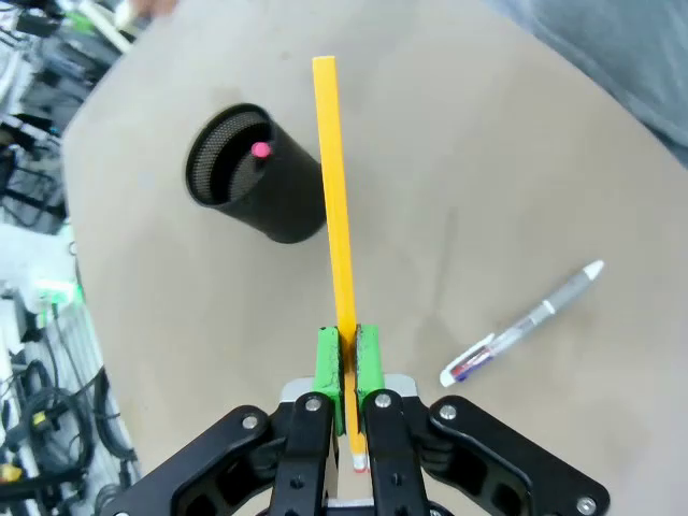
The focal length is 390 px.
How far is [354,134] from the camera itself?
0.334 m

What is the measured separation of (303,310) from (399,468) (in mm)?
244

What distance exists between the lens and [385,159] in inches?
12.51

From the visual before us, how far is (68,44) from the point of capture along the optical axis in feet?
5.084

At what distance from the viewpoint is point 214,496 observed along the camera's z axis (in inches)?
3.28

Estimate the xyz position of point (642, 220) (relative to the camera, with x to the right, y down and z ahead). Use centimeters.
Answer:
(22.1, -3.5, 22.9)

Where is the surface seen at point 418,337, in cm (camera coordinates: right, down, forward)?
(5.4, 5.0, 27.9)

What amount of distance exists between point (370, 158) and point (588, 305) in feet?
0.689

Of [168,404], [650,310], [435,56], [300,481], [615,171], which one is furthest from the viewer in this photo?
[168,404]

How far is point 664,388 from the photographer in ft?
0.656

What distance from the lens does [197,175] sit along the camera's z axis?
27.6 centimetres

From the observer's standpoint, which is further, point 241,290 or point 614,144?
point 241,290

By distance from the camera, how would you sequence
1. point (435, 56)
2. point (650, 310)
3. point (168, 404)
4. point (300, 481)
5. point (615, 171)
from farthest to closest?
point (168, 404), point (435, 56), point (615, 171), point (650, 310), point (300, 481)

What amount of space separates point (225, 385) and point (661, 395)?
359 millimetres

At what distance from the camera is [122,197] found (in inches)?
17.85

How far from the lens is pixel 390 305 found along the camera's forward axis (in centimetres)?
29.3

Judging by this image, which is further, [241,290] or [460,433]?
[241,290]

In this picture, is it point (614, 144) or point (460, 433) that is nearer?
point (460, 433)

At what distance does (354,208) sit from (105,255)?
0.343m

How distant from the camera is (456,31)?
31.6 centimetres

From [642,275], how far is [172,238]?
43.7 cm

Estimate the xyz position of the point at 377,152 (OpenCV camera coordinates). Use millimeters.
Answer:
(28, -98, 322)

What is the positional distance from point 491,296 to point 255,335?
198 millimetres
